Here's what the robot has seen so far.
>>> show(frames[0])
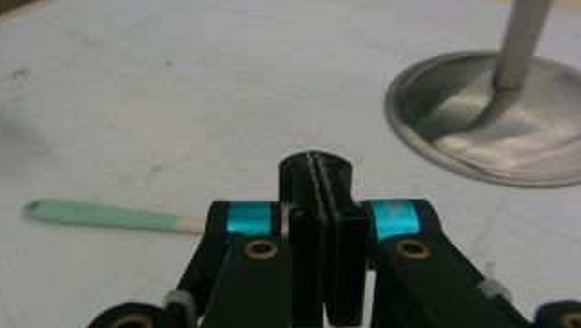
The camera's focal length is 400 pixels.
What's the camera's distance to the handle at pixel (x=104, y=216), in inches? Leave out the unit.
9.0
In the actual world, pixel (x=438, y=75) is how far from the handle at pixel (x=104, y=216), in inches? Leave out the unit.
9.9
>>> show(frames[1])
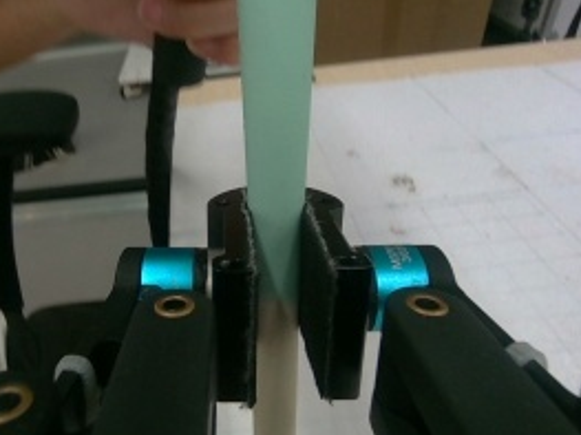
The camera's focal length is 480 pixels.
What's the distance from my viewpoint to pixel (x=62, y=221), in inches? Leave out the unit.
49.9
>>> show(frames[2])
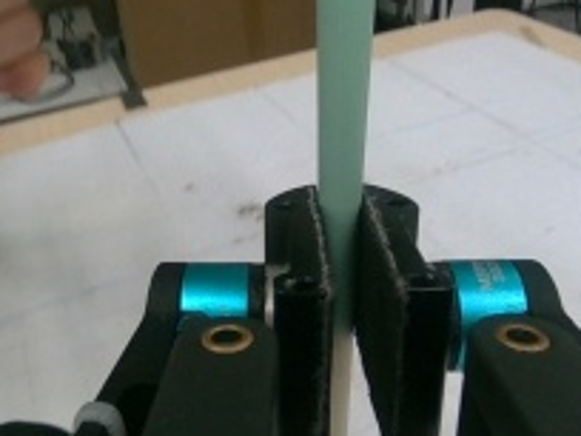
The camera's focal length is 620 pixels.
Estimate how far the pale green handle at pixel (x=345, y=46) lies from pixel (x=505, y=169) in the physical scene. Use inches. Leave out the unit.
13.7
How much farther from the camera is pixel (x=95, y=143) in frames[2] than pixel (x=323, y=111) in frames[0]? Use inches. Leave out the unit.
7.5
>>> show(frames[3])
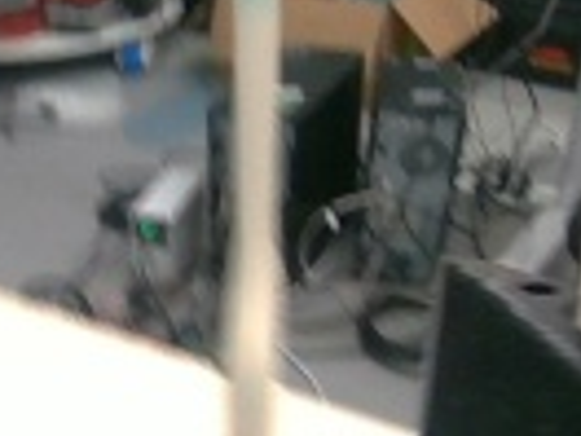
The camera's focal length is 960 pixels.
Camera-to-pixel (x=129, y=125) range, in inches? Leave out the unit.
104.7
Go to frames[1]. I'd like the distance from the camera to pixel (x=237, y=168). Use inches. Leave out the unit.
15.0
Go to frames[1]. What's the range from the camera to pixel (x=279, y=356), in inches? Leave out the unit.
4.2
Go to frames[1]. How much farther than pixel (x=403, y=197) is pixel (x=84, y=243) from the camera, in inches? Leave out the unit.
33.6
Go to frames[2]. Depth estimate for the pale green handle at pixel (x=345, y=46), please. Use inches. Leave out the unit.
3.4
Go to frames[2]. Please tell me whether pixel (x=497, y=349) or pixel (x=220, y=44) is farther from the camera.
pixel (x=220, y=44)
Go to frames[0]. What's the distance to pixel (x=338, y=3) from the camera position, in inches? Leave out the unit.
16.8
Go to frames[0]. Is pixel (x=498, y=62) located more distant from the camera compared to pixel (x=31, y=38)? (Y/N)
N
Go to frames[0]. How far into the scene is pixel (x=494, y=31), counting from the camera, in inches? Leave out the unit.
13.7
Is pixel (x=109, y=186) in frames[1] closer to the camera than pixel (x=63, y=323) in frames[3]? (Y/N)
N
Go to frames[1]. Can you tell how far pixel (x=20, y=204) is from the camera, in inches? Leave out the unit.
52.2
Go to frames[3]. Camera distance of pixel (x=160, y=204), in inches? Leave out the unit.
74.8
